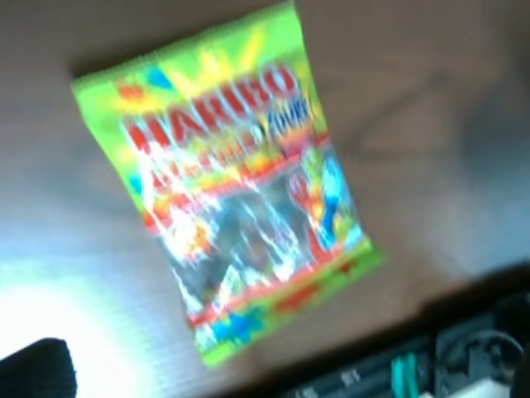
Should the end effector go left or right so it's aligned with the candy packet seen at (205, 117)? left
How far ahead of the fingertips, in the direction they point, is the candy packet seen at (205, 117) (meters)? 0.194 m
